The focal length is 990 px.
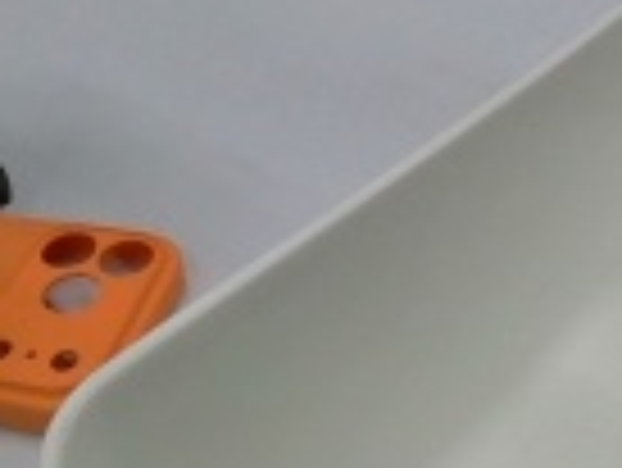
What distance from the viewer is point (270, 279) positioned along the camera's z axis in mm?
164

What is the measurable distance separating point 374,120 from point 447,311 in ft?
0.554

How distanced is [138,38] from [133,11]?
27mm

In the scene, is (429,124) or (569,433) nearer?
(569,433)

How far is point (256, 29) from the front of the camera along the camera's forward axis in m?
0.439

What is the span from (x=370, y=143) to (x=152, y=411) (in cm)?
21.9

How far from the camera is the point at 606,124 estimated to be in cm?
24.1

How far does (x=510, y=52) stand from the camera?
0.408 meters

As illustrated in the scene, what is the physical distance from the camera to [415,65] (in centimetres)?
40.4

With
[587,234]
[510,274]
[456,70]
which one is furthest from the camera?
[456,70]

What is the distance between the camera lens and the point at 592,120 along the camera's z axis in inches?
9.22

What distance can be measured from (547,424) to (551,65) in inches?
3.69

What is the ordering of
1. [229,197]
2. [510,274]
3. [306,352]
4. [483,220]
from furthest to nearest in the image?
[229,197]
[510,274]
[483,220]
[306,352]

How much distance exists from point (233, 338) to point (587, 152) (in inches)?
4.59

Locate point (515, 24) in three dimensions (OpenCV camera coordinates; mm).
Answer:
(89, -91, 427)

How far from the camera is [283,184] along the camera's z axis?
1.132ft

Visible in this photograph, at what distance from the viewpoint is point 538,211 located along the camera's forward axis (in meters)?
0.232

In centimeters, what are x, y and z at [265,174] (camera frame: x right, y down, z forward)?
(-1.6, -2.1, 34.9)

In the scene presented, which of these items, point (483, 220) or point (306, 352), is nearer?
point (306, 352)

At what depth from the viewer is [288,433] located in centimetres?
18.6

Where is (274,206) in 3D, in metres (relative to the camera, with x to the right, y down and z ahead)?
(-0.012, -0.010, 0.334)

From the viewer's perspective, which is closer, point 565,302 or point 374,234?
point 374,234

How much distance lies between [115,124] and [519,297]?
0.200 meters
